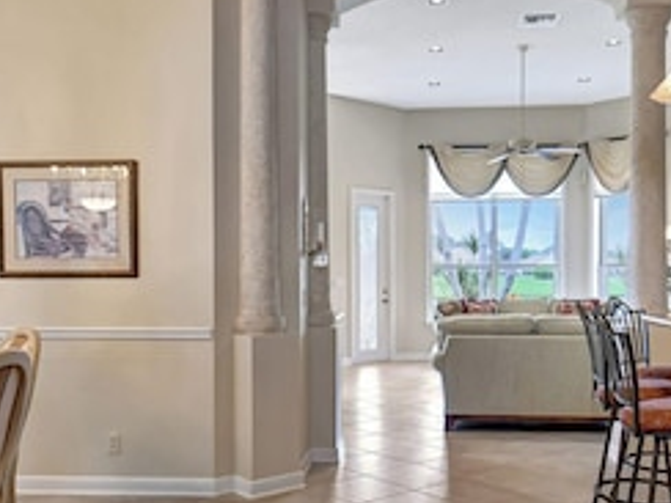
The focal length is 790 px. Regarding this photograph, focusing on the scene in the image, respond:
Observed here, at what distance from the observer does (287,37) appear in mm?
4747

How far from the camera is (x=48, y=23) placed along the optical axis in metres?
4.51

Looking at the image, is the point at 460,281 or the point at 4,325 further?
the point at 460,281

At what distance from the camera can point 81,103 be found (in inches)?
176

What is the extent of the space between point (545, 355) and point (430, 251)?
4.95 m

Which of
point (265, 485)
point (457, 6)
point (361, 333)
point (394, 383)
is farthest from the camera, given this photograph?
point (361, 333)

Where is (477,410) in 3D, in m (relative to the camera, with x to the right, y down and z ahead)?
(1.11, 1.25, 5.98)

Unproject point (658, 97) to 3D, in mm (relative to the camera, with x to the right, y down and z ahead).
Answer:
(1559, -729, 3760)

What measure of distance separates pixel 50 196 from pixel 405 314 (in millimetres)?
6749

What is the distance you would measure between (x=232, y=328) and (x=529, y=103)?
23.3 ft

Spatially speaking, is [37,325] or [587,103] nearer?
[37,325]

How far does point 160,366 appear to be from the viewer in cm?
438

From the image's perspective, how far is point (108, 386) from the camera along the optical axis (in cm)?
440

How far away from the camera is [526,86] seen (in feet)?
31.1

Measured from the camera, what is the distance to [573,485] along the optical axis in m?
4.40

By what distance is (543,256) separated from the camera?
10678 mm

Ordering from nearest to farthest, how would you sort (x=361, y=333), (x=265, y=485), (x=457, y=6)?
(x=265, y=485) → (x=457, y=6) → (x=361, y=333)

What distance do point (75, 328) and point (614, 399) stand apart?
2.89 metres

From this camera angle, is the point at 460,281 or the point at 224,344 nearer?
the point at 224,344

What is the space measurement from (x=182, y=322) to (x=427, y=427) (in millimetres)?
2580

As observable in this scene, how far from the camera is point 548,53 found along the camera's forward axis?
8148 millimetres

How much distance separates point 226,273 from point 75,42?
4.94 ft

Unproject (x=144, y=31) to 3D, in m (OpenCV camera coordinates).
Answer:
(-1.03, -1.19, 4.46)
